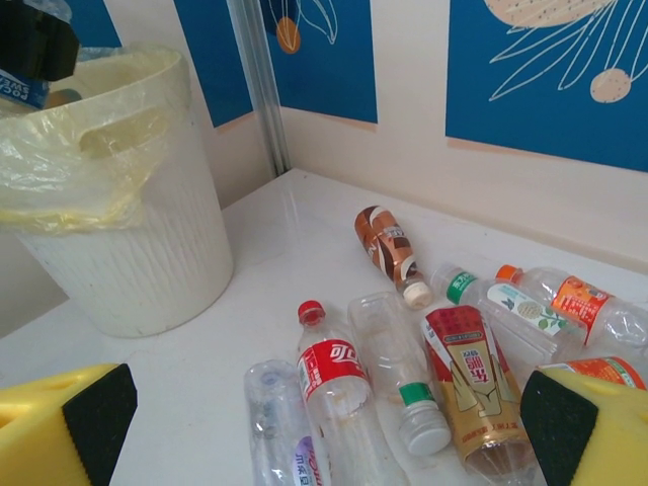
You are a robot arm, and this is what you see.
distance from camera to pixel x=136, y=325 = 501 mm.
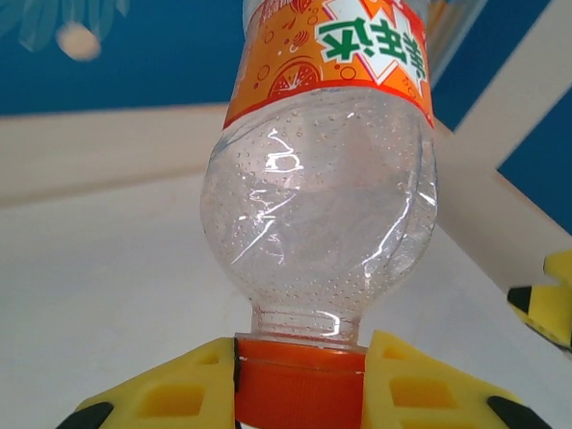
distance from camera to pixel x=5, y=340 = 387 mm.
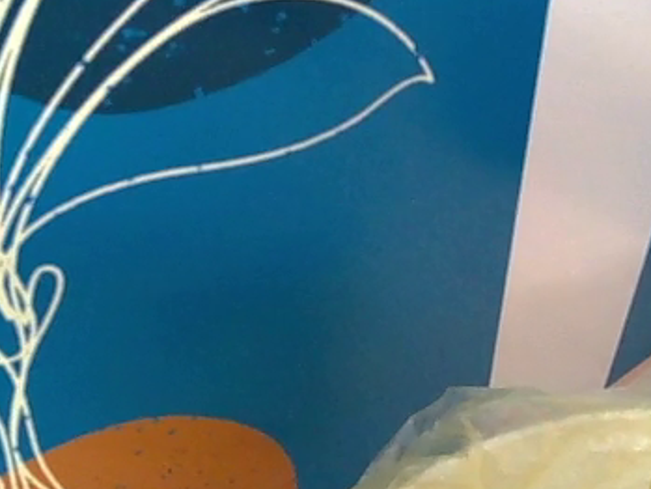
distance from camera to pixel x=103, y=361 = 192 mm.
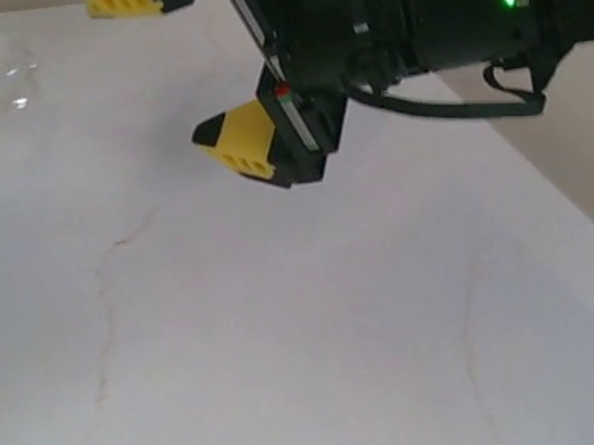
distance from camera to pixel x=197, y=221 = 432 mm.
